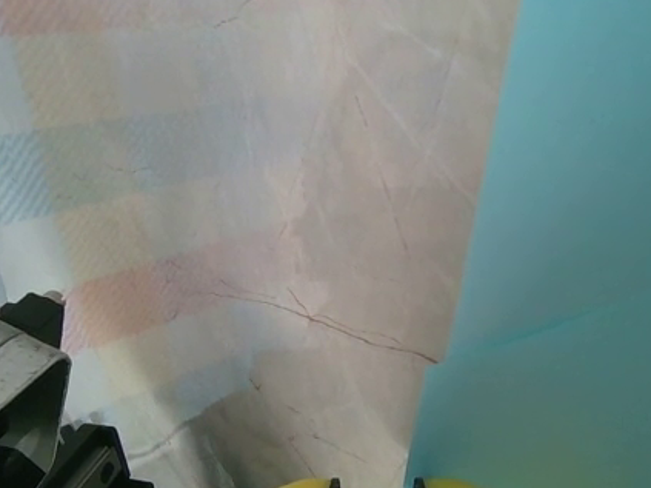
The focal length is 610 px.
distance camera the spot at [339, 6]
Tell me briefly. Maybe 8.2 centimetres.
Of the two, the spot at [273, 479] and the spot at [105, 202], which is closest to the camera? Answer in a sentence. It looks like the spot at [273, 479] is nearer.
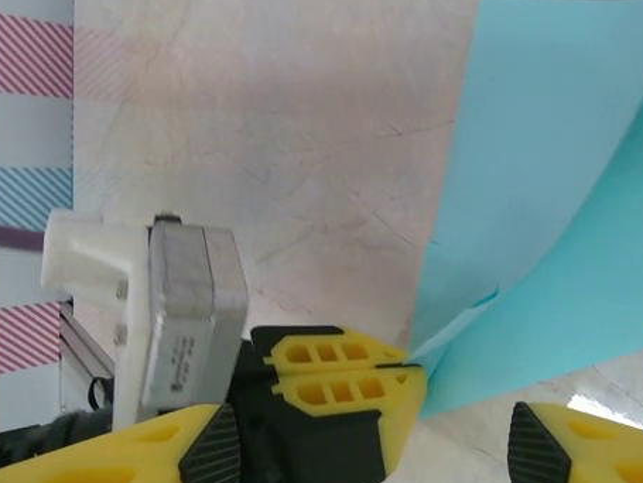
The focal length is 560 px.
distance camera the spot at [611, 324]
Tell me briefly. Maybe 17.5 centimetres.
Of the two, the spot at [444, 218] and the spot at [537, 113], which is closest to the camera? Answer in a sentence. It looks like the spot at [537, 113] is nearer.
